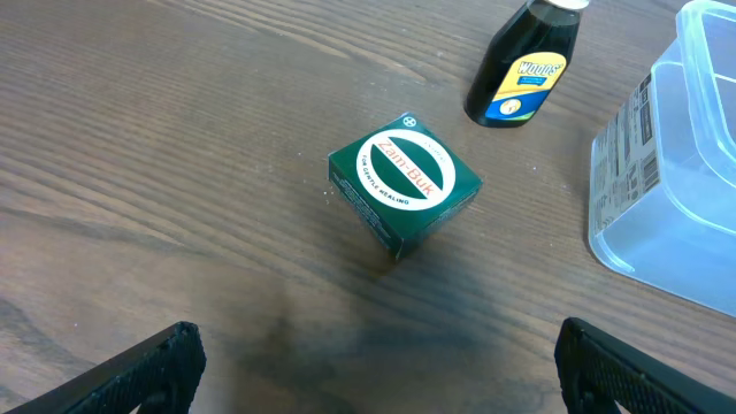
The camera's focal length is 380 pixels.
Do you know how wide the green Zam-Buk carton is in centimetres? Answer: 6.5 centimetres
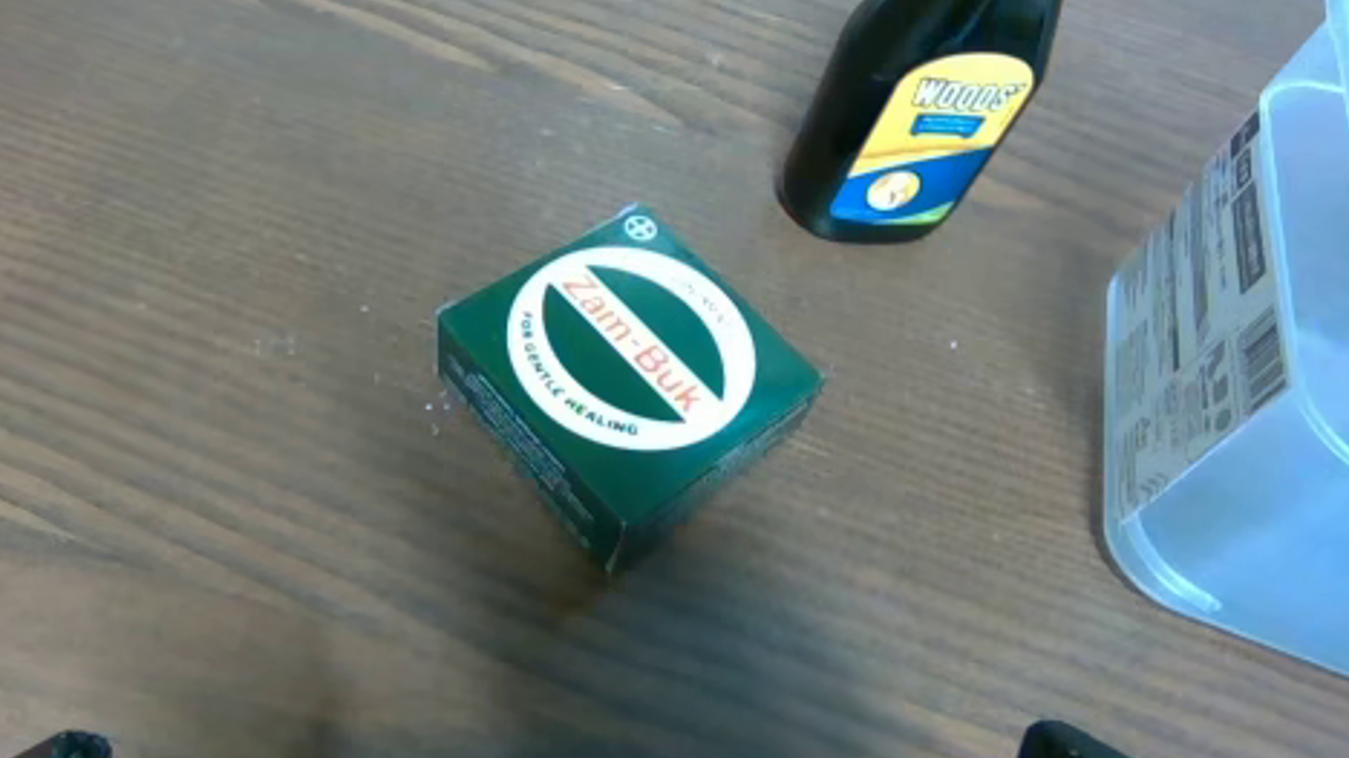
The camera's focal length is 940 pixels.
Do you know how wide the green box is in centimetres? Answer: 6.6 centimetres
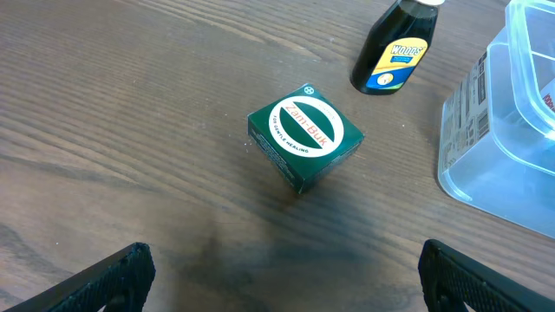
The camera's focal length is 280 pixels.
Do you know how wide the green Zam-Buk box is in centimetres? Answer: 6.5 centimetres
